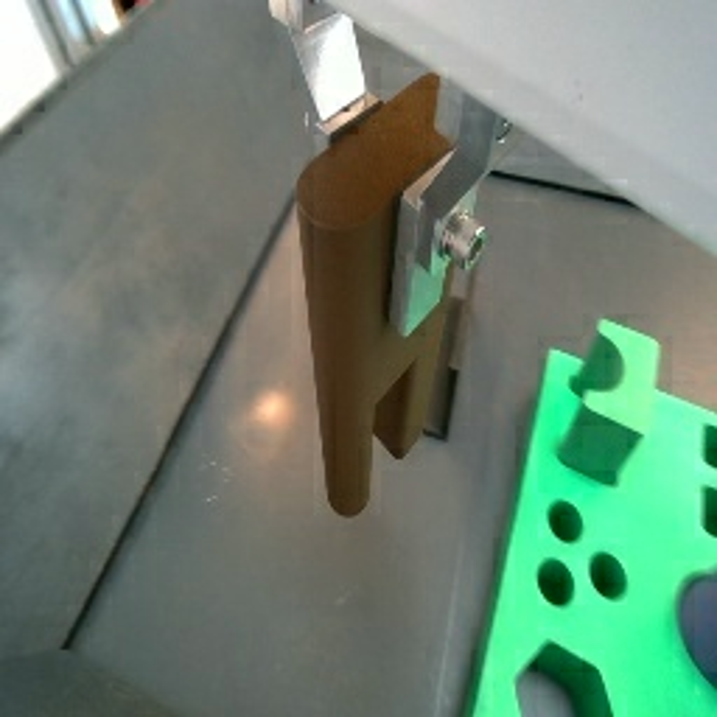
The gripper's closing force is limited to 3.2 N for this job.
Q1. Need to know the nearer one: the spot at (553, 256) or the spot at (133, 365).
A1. The spot at (133, 365).

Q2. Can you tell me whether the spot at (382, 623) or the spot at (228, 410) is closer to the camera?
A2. The spot at (382, 623).

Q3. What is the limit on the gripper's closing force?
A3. The closing force is limited to 3.2 N.

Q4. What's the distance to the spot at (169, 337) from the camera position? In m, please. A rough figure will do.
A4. Approx. 0.39 metres.

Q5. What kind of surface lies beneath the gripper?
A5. A smooth grey surface

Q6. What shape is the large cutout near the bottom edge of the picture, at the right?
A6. It looks like a hexagon.

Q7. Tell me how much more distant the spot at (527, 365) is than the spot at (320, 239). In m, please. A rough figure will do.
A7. Approx. 0.28 metres.

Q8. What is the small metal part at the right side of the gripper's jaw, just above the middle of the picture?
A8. A bolt or screw

